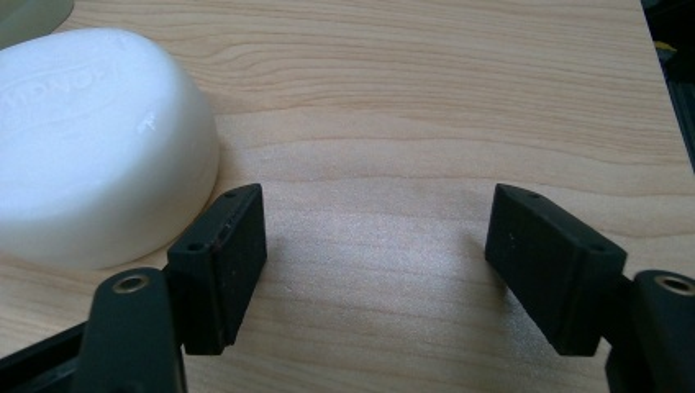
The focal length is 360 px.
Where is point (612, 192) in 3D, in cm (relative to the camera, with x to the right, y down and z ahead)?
(8.7, -0.1, 11.6)

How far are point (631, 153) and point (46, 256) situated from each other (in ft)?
0.58

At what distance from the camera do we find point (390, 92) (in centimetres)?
13.7

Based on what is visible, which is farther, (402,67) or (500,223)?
(402,67)

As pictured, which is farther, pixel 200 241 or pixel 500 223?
pixel 500 223

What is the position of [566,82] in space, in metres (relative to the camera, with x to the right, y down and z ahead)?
(0.086, -0.045, 0.139)

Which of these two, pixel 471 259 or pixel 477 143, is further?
pixel 477 143

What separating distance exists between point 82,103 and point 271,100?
61mm

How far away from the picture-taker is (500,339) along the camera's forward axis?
9.4cm

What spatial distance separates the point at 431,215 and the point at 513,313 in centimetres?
3.6

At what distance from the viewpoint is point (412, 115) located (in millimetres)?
131

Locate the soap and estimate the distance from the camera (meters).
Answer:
(89, 148), 0.081 meters

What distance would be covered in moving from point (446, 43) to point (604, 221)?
0.09 meters

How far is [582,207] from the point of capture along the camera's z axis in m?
0.11

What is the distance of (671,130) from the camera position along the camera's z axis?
128mm

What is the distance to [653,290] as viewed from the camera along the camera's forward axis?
0.06 m

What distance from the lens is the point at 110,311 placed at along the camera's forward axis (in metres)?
0.06

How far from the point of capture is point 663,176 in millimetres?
119
